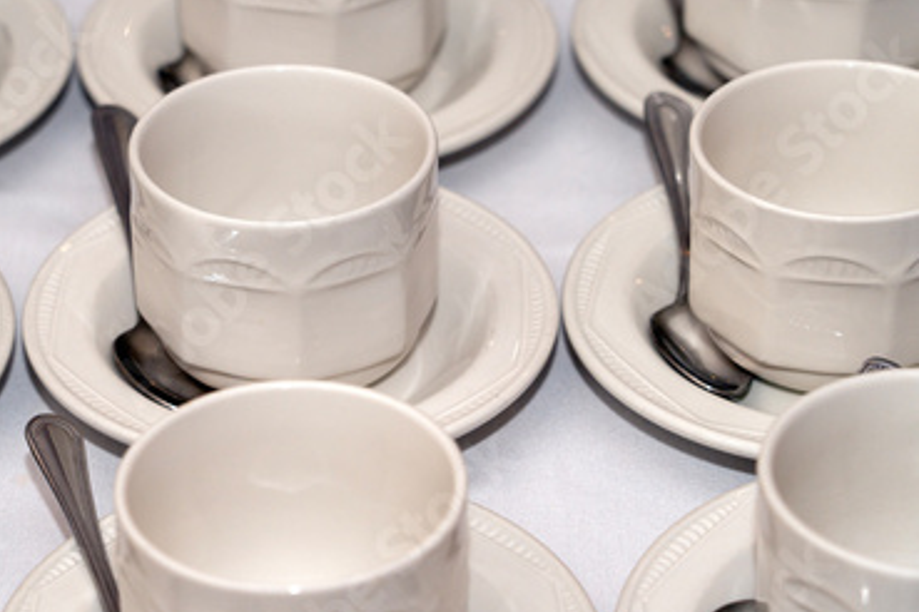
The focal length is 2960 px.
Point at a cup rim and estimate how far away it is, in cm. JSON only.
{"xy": [285, 588], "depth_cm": 64.4}
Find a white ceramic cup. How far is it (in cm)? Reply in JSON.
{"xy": [285, 225], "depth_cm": 75.0}
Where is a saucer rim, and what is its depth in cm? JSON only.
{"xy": [452, 424], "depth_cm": 76.1}
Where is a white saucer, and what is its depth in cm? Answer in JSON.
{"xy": [437, 371], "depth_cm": 81.9}
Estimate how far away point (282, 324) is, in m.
0.76
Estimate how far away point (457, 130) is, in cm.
88.2
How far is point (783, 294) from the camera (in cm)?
76.7
